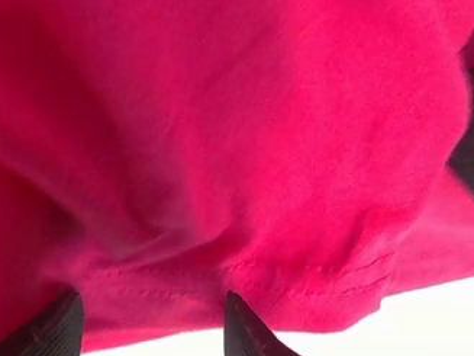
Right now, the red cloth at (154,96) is 2.4 in from the gripper tips.
